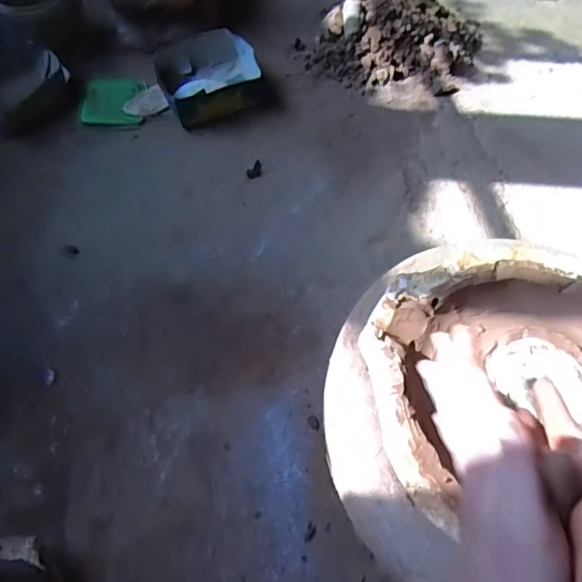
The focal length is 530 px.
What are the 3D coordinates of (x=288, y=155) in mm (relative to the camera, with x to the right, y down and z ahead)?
(-5, -268, 1044)

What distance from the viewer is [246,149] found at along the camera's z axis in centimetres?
104.9

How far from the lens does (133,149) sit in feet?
3.397

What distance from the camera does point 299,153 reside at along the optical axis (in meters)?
1.045

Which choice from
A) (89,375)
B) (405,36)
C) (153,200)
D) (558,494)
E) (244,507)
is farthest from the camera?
(405,36)

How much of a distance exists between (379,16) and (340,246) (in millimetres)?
557

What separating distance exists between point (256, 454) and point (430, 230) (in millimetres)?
510

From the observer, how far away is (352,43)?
1.150 meters

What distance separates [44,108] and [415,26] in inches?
31.25

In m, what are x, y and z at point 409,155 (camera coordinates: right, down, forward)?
(0.236, -0.271, 1.055)

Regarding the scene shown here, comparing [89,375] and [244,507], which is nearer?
[244,507]

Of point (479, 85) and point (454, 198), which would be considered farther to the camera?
point (479, 85)

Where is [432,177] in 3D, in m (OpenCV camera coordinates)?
(0.278, -0.223, 1.037)

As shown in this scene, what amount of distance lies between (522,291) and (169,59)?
0.891 metres

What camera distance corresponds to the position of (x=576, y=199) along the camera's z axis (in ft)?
3.315

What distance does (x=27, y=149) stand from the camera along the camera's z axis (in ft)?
3.371

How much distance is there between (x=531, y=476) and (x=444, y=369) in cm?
12.6

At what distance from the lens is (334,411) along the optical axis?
53.0 cm

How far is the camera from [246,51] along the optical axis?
1.114 m

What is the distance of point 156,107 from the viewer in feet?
3.594

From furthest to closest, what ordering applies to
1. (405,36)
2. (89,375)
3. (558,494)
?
(405,36)
(89,375)
(558,494)

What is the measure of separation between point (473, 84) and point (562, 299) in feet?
2.599

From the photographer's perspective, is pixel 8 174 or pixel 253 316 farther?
pixel 8 174
